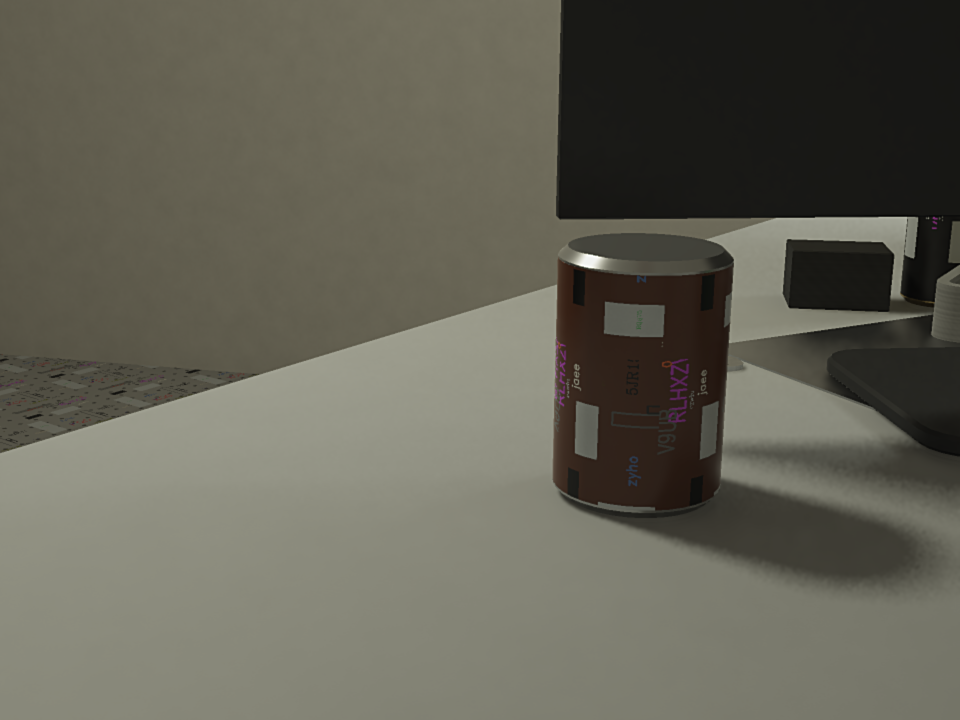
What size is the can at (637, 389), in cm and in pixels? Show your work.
Physical size ≈ 12.3 cm
Edge pixels: (630, 516), (647, 233)
Size in the image = √((647 - 630)² + (516 - 233)²) = 284 px
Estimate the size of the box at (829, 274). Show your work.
Physical size ≈ 7.3 cm
Edge pixels: (784, 273), (891, 277)
Size in the image = √((891 - 784)² + (277 - 273)²) = 107 px
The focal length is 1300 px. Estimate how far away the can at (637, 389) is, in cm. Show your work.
Distance = focal length · physical size / size in the image = 1300 · 12.3 / 284 = 56.3 cm
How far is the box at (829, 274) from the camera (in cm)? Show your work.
Distance = focal length · physical size / size in the image = 1300 · 7.3 / 107 = 88.7 cm
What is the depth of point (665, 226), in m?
3.426
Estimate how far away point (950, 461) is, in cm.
61.8
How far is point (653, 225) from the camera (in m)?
3.432
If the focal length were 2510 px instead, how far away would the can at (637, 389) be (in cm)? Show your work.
Distance = focal length · physical size / size in the image = 2510 · 12.3 / 284 = 108.7 cm
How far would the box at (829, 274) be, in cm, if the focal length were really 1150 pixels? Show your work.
Distance = focal length · physical size / size in the image = 1150 · 7.3 / 107 = 78.5 cm
